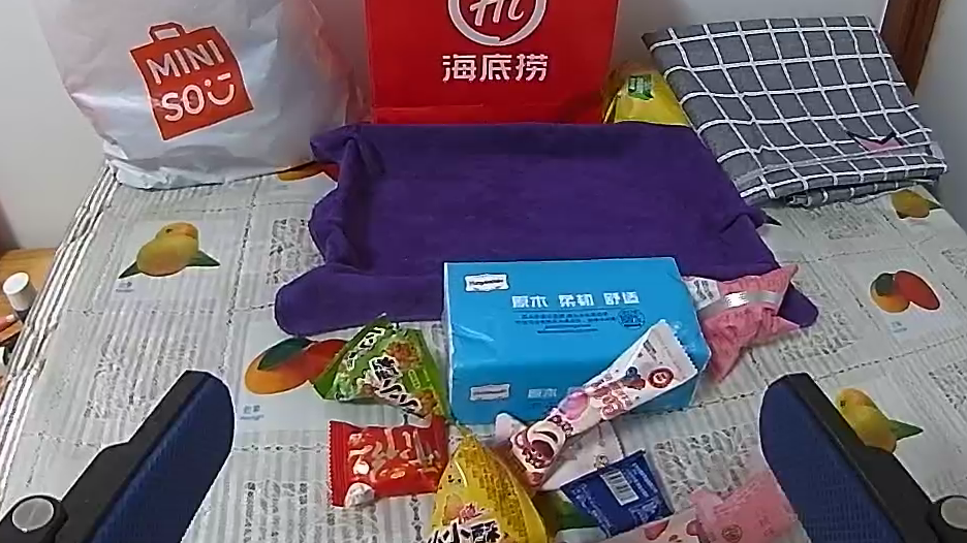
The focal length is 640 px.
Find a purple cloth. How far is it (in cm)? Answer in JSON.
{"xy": [418, 199], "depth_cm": 54.9}
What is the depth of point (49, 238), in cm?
71.7
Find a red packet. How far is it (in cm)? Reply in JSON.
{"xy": [384, 460], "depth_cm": 32.3}
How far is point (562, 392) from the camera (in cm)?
36.0
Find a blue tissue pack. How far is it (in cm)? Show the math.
Position in the image: (528, 329)
Opposite edges: (448, 343), (703, 337)
Size in the image = sqrt((703 - 448)**2 + (343 - 337)**2) = 255 px
True size ~ 15.2 cm
Distance from the camera = focal length * true size / size in the image = 640 * 15.2 / 255 = 38.1 cm
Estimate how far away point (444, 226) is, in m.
0.52
